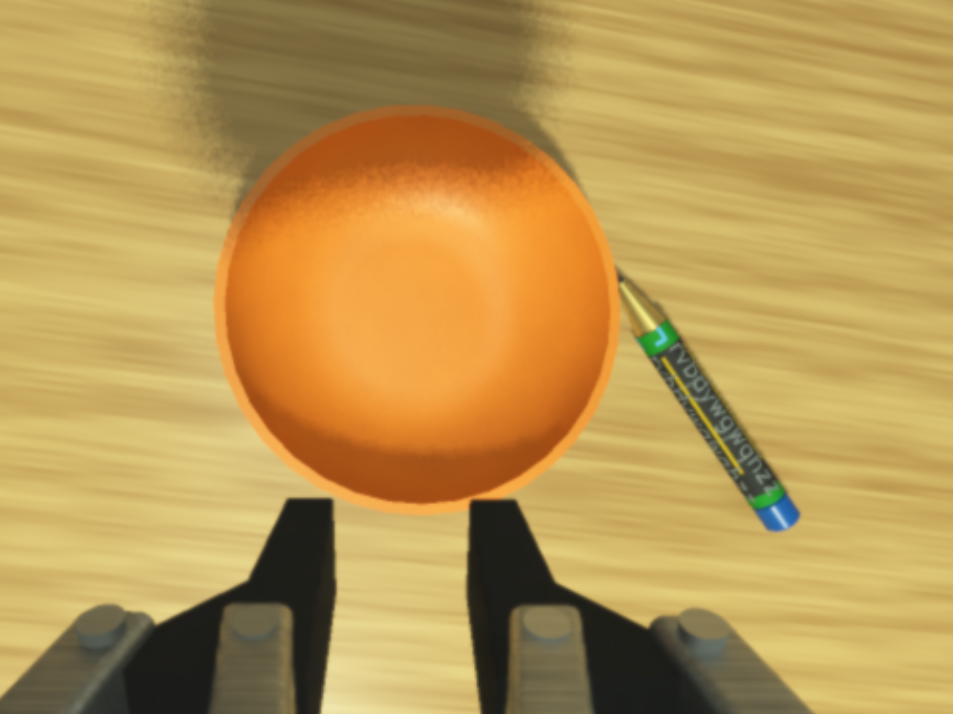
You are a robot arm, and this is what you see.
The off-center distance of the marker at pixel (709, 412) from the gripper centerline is 10 cm to the right.
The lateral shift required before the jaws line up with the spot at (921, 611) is 18 cm to the right.
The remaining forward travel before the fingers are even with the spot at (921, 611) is 13 cm.
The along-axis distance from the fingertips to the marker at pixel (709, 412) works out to 13 cm.
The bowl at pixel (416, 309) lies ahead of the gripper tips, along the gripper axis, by 14 cm.
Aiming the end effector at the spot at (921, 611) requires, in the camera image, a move down.
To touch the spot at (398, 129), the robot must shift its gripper 0 cm to the left, 4 cm up and 14 cm forward.
